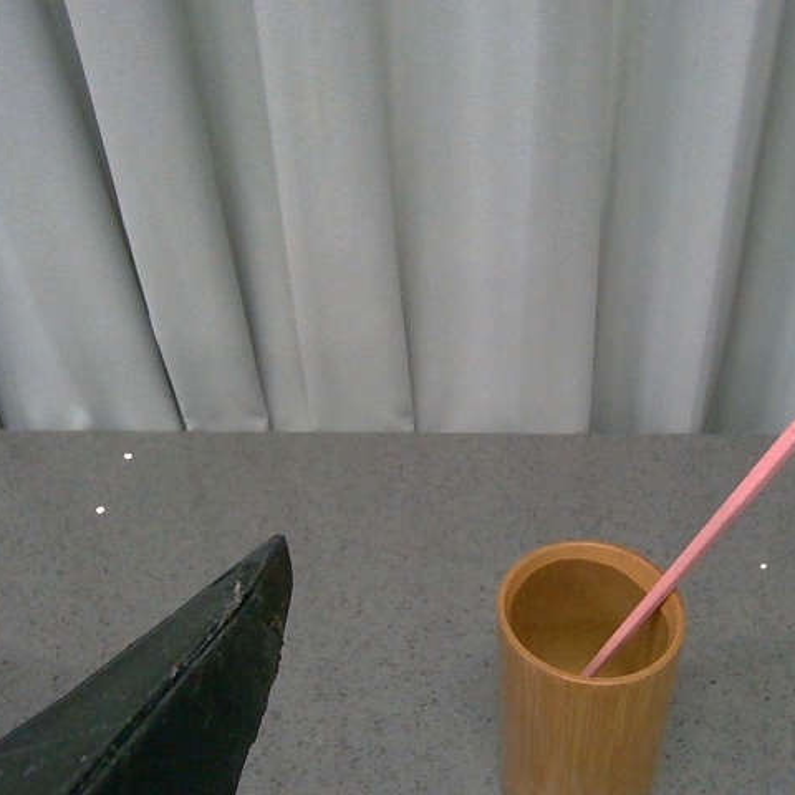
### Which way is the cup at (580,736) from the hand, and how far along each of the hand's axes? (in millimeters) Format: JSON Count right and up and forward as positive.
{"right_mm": 27, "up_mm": -179, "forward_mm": 87}

